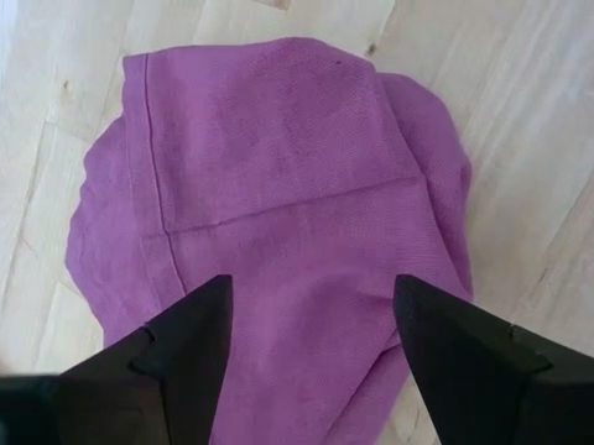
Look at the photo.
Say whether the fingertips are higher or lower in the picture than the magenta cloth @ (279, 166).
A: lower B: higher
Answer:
A
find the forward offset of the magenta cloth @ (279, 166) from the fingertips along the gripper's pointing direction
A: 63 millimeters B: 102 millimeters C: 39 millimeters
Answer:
A
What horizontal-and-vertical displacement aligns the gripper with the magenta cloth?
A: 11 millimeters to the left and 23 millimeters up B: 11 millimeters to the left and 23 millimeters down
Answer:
A
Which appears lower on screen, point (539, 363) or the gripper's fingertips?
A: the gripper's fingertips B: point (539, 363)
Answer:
B
